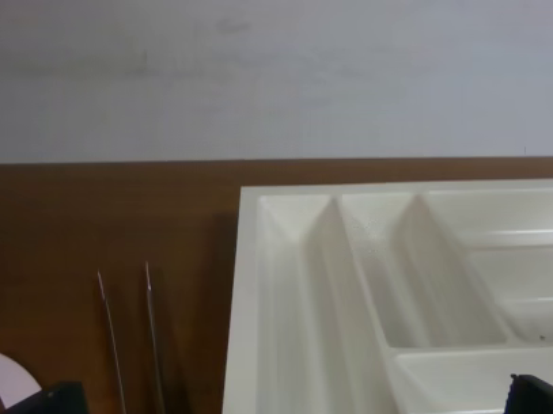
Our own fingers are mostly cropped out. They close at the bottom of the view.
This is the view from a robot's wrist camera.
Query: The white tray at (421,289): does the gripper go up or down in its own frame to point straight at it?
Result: down
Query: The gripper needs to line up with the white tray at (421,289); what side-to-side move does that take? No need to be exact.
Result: right by 0.10 m
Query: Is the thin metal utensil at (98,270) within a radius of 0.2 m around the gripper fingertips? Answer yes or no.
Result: no
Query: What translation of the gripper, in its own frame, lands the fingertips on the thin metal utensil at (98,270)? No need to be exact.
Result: left by 0.18 m, down by 0.12 m and forward by 0.28 m
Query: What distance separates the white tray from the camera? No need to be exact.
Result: about 0.37 m
